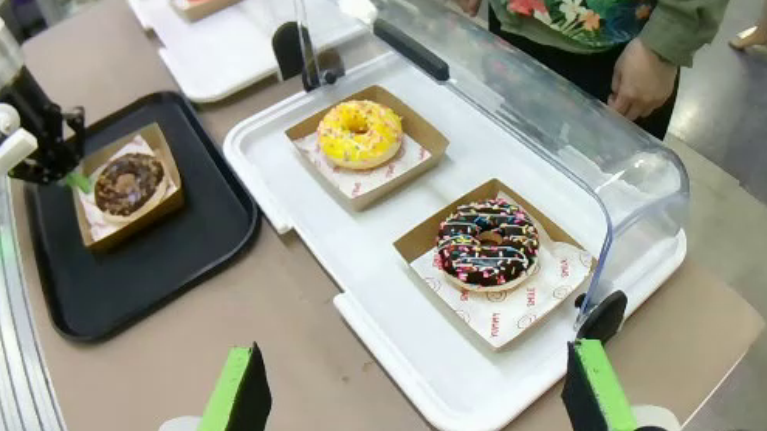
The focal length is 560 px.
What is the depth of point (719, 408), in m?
1.21
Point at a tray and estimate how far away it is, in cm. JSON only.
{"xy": [98, 292], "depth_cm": 50.8}
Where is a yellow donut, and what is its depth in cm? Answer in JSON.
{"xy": [360, 135], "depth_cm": 60.8}
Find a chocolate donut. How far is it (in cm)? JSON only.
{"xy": [129, 182], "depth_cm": 57.2}
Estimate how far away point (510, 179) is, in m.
0.60
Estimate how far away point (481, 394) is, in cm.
43.8
